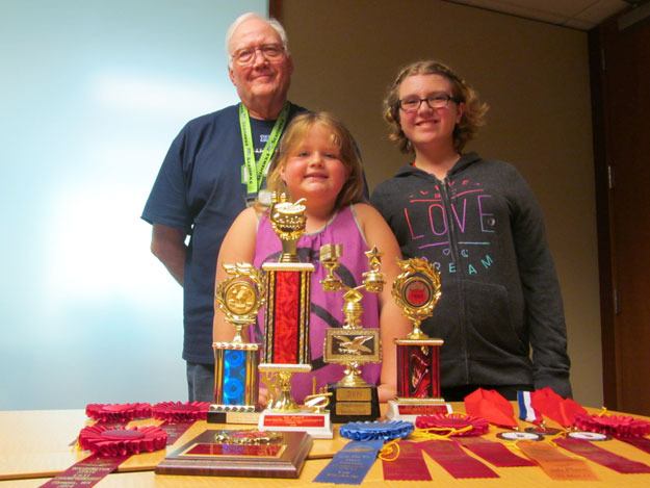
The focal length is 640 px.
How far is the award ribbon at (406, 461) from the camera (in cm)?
87.1
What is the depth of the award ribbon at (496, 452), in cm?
95.0
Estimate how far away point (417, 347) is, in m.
1.270
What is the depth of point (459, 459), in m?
0.899
